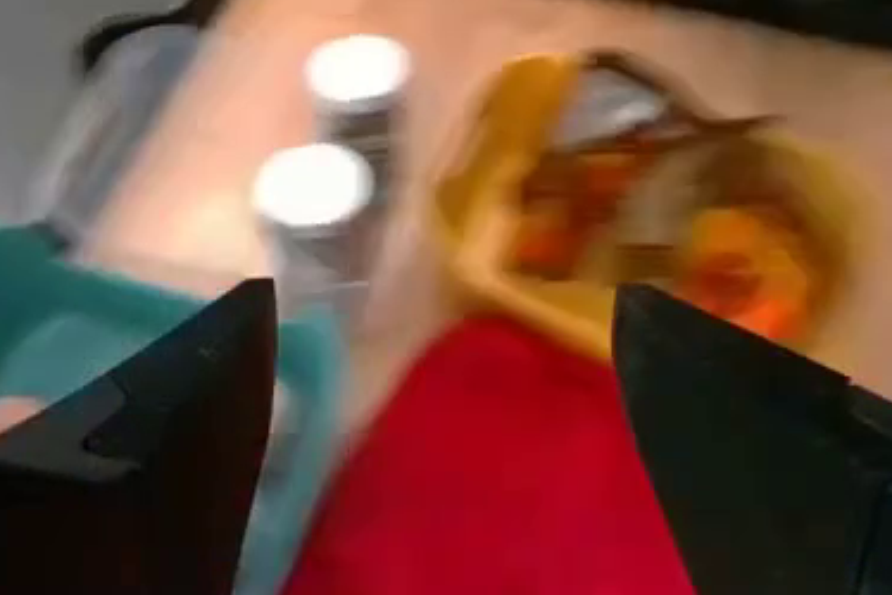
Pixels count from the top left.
the lid at pixel (357, 65) breadth ... 4.0 cm.
distance the lid at pixel (357, 65) to the teal bin at pixel (24, 322) ... 22.6 cm.
